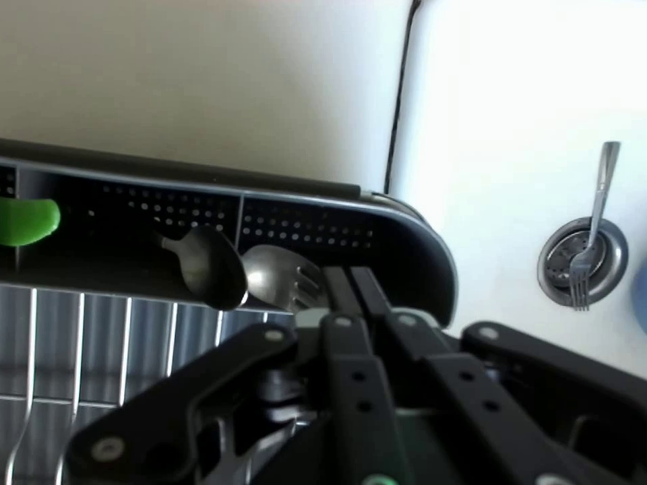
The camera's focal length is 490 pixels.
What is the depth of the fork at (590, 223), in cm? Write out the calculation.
Physical size ≈ 20.4 cm
Endpoints: (574, 309), (607, 141)
Size in the image = √((607 − 574)² + (309 − 141)²) = 171 px
Distance from the camera = focal length × physical size ÷ size in the image = 490 × 20.4 ÷ 171 = 58.5 cm
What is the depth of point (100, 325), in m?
0.339
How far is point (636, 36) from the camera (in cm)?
53.5
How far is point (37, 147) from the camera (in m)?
0.223
